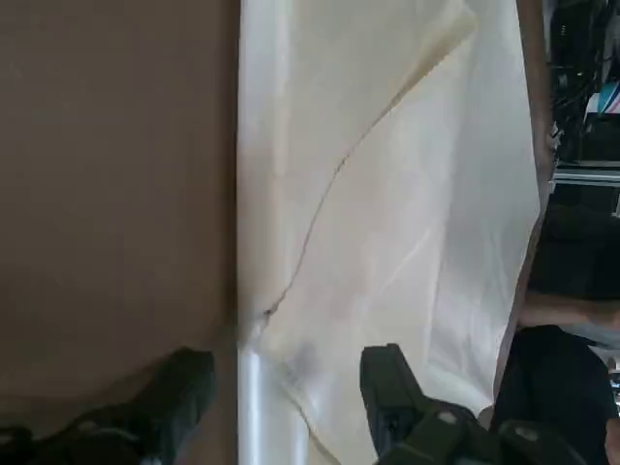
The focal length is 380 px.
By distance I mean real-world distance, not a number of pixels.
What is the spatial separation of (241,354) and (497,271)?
49.2 cm

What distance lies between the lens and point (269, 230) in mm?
167

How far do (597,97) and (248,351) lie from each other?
873 mm

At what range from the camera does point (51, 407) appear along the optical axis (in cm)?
11.6

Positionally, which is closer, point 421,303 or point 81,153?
point 81,153

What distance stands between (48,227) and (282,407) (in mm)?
136

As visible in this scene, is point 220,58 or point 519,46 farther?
point 519,46

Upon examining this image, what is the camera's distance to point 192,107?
139mm

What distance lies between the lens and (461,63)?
0.299 m

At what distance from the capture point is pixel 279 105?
16.4cm

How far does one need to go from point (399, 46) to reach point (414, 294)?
0.585 ft

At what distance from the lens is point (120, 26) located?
116 mm

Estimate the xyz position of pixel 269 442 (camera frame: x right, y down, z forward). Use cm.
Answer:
(-2.2, 10.3, 18.6)

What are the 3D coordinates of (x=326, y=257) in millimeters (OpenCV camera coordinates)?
(8, 11, 207)

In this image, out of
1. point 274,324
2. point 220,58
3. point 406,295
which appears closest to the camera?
point 220,58

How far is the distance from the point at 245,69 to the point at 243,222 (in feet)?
0.206

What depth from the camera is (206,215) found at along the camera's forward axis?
150 millimetres

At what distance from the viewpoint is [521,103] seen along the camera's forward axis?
47.8 centimetres

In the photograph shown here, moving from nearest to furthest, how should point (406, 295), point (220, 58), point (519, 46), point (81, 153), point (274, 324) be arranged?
point (81, 153), point (220, 58), point (274, 324), point (406, 295), point (519, 46)

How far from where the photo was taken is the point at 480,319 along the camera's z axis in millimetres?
515

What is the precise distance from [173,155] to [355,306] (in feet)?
0.471

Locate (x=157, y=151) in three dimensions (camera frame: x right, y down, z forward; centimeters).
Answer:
(-5.5, -3.0, 13.1)

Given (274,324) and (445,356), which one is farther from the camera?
(445,356)
